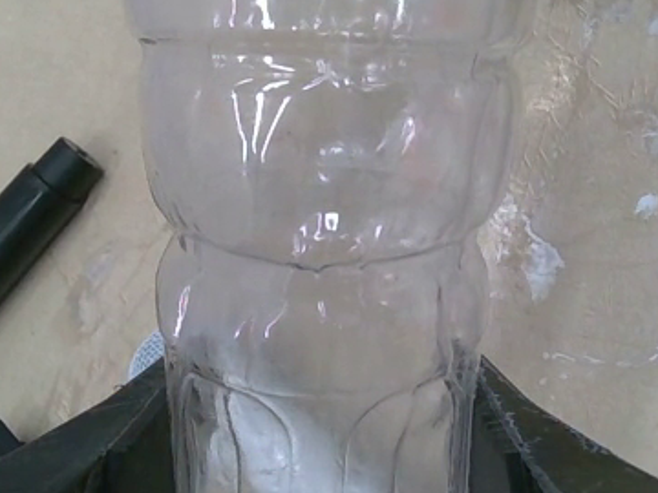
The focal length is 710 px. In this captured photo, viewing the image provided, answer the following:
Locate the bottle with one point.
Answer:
(322, 254)

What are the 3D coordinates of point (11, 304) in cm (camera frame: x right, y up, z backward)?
(-16.0, -2.9, -36.9)

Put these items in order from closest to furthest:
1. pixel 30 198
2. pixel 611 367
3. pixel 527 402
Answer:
pixel 527 402 → pixel 611 367 → pixel 30 198

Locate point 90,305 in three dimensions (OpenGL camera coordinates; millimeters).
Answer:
(-116, -29, -353)

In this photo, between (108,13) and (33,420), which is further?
(108,13)

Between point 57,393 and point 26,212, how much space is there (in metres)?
0.088

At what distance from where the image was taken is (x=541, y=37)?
0.302 metres

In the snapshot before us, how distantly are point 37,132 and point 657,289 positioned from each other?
1.038 feet

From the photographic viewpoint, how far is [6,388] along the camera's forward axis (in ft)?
1.179

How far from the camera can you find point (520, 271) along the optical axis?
0.934ft

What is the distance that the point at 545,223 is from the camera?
0.285 meters

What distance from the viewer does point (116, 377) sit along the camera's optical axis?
0.339m

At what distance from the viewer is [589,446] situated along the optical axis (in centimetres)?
9.0

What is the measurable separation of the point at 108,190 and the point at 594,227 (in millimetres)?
233

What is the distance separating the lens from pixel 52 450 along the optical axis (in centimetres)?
9.2

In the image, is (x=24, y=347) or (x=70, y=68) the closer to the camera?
(x=24, y=347)

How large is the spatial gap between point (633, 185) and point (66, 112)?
0.935ft

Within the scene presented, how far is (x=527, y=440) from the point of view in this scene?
0.301 feet
